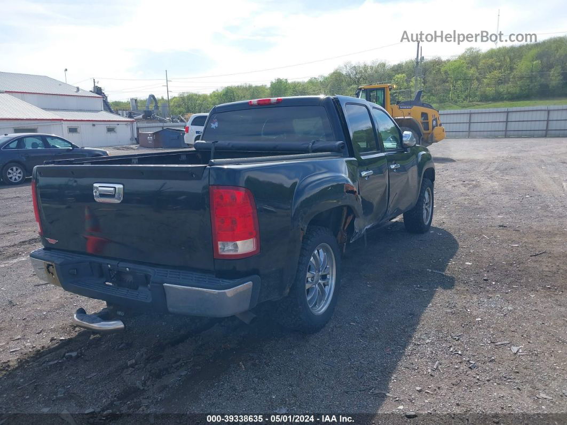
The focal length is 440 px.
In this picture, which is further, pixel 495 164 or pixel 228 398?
pixel 495 164

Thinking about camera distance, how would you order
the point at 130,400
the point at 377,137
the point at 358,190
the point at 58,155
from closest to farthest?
the point at 130,400 → the point at 358,190 → the point at 377,137 → the point at 58,155

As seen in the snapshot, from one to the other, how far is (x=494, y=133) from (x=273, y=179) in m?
37.6

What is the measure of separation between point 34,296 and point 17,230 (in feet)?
11.6

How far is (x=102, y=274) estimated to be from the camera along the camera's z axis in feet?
10.8

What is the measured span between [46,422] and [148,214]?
4.57ft

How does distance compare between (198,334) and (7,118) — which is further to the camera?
(7,118)

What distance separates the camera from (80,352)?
11.4ft

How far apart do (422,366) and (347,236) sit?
1.50 meters

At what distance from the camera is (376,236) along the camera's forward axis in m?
6.68

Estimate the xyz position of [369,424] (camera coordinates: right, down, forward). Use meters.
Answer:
(0.50, 1.24, 2.58)

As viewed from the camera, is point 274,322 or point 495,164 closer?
point 274,322

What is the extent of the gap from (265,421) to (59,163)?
271 cm

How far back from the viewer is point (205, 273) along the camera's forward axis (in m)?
2.87

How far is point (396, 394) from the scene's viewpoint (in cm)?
286

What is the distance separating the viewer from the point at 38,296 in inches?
181

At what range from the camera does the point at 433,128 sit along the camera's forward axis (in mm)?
19875

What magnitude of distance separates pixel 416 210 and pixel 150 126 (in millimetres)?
45637

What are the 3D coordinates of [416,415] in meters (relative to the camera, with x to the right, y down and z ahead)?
(0.80, 1.23, 2.66)

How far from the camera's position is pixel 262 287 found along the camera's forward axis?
298cm

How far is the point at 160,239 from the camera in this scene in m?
2.97

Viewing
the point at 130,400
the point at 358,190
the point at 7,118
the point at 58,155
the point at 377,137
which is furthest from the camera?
the point at 7,118

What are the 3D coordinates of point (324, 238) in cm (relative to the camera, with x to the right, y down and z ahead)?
(34, 22, 367)
